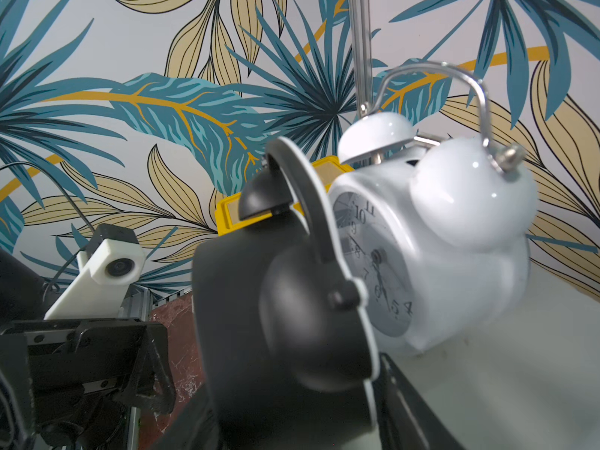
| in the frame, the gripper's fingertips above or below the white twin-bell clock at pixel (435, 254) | below |
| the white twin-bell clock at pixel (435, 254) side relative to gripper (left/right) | right |
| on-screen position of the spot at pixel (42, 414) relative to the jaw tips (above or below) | below |
